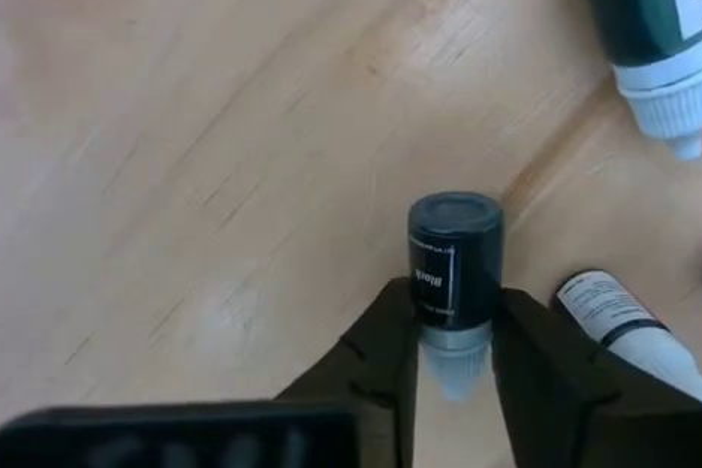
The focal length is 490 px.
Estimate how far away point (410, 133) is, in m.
0.097
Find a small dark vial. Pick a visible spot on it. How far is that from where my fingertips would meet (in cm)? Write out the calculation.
Where the fingertips would meet: at (460, 304), depth ≈ 11.0 cm
Small dark vial: at (454, 269), depth ≈ 8.9 cm
Forward = object depth − fingertip depth = 8.9 − 11.0 = -2.1 cm
Right of the fingertips ≈ -0.3 cm
Down from the fingertips ≈ -1.0 cm
Total distance = √(forward² + right² + down²) = √((-2.1)² + (-0.3)² + (-1.0)²) = 2.3 cm
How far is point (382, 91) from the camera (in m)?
0.093
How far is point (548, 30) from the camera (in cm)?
9.4
